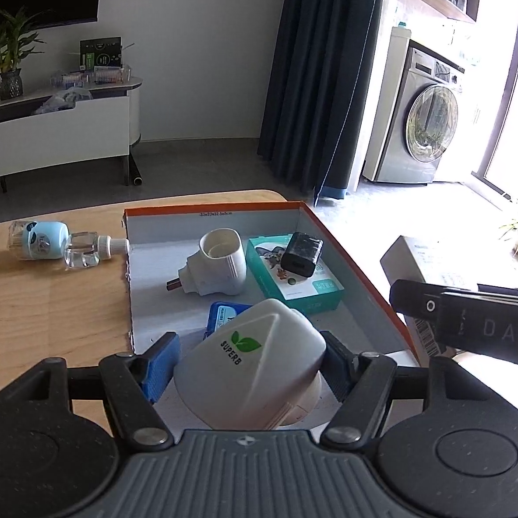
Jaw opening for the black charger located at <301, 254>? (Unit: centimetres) 3.3cm
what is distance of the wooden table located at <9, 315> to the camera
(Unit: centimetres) 26.1cm
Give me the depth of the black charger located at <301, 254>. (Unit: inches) 12.2in
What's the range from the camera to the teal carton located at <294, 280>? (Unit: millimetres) 309mm
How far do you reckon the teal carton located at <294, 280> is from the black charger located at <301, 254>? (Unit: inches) 1.0in
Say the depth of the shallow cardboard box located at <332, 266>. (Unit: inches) 13.8in
